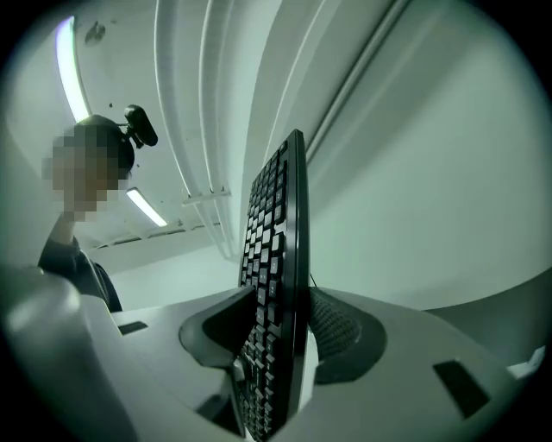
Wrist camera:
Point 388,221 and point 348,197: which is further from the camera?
Point 348,197.
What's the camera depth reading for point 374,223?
47.6 cm.
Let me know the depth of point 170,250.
225.0 cm.
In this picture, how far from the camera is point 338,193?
63.8 cm.
